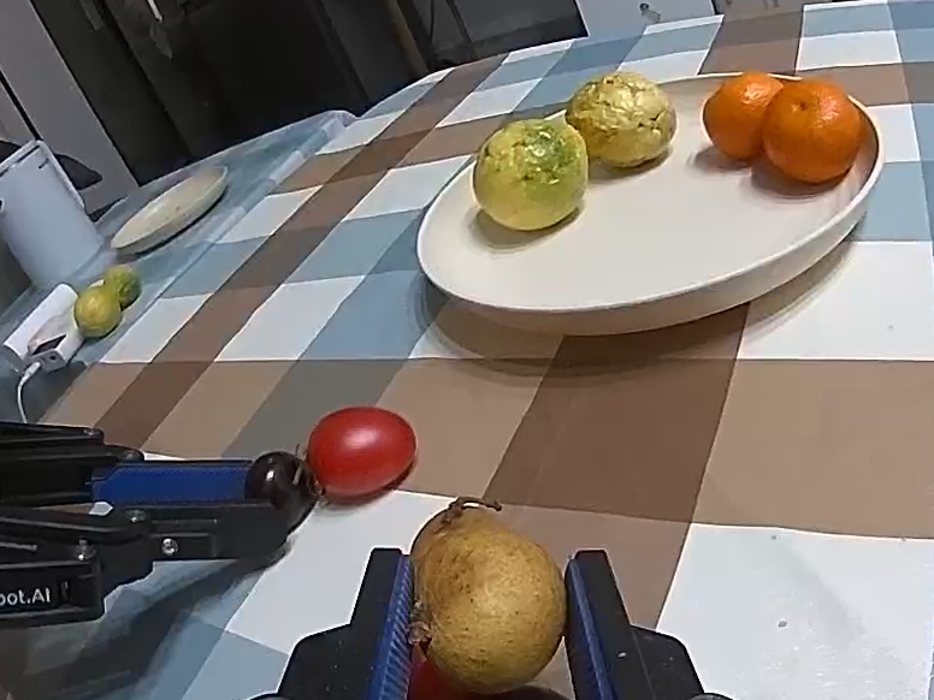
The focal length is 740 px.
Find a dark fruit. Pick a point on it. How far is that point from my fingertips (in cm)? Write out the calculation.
Where the fingertips would meet: at (491, 599), depth ≈ 12.9 cm
Dark fruit: at (281, 478), depth ≈ 23.6 cm
Ahead = object depth − fingertip depth = 23.6 − 12.9 = 10.7 cm
Right of the fingertips ≈ -6.8 cm
Down from the fingertips ≈ -0.9 cm
Straight-line distance = √(ahead² + right² + down²) = √(10.7² + (-6.8)² + (-0.9)²) = 12.7 cm
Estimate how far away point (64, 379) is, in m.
0.73
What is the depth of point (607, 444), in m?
0.22
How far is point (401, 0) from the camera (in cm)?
209.5
